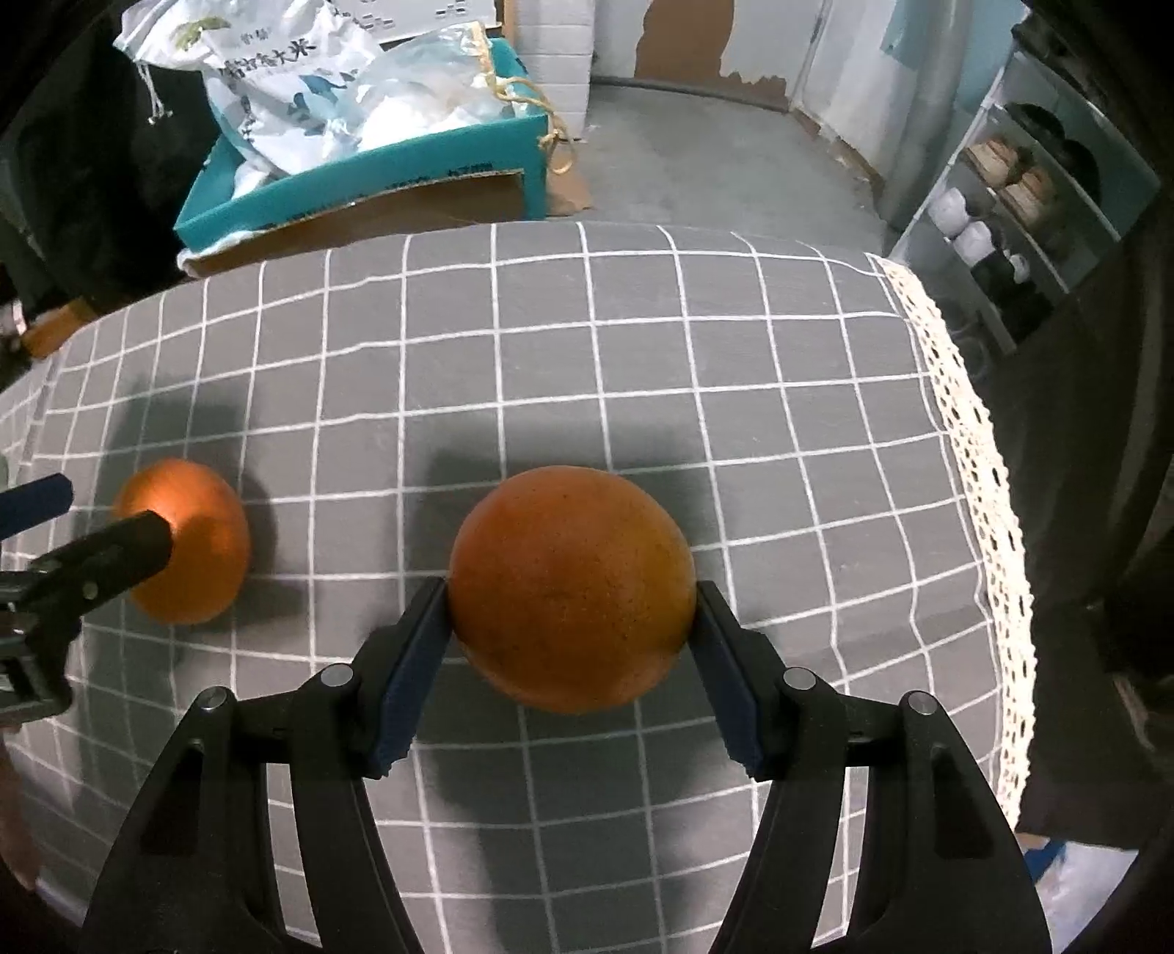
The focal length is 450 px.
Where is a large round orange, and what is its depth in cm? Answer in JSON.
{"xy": [572, 584], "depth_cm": 9.0}
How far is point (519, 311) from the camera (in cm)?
18.1
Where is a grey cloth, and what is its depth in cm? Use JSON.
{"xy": [365, 389], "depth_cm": 17.5}
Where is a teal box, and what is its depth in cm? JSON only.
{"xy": [507, 144], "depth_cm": 29.6}
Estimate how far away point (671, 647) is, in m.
0.096
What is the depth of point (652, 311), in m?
0.182
